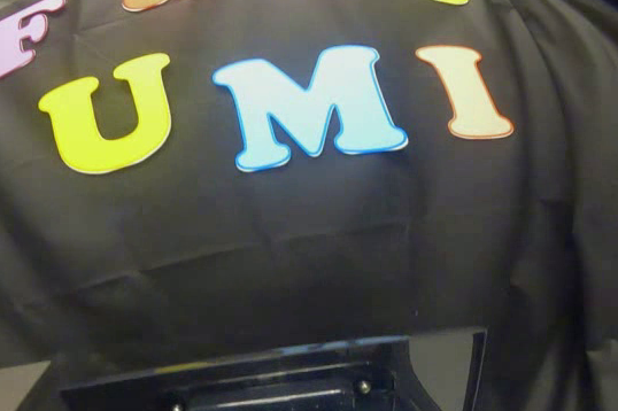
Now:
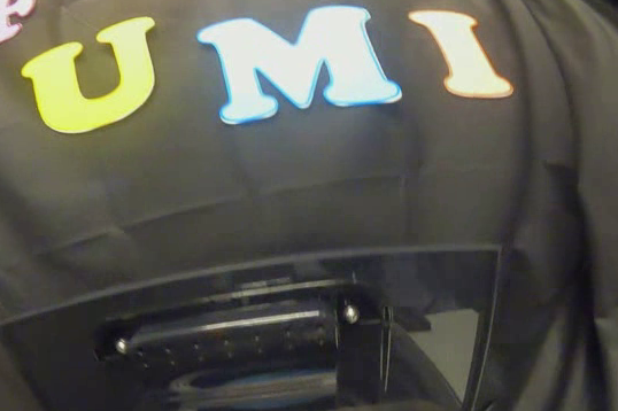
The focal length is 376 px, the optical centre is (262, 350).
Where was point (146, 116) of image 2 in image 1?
[163, 159]
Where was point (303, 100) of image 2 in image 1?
[315, 148]
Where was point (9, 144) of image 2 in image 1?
[29, 181]
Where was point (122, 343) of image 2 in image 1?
[177, 409]
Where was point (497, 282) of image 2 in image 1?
[485, 355]
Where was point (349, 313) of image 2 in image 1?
[363, 387]
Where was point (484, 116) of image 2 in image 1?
[485, 156]
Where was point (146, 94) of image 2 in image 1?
[163, 137]
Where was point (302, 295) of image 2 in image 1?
[327, 374]
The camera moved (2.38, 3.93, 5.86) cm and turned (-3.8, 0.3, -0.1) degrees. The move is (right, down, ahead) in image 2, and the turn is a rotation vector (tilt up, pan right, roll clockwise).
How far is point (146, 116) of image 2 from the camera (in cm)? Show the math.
Match in image 1: (163, 159)
Lens distortion: too large to triangulate
Depth by eye ≈ 59.5 cm
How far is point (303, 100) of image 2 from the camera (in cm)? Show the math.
Match in image 1: (315, 148)
Lens distortion: too large to triangulate
Depth by eye ≈ 55.7 cm
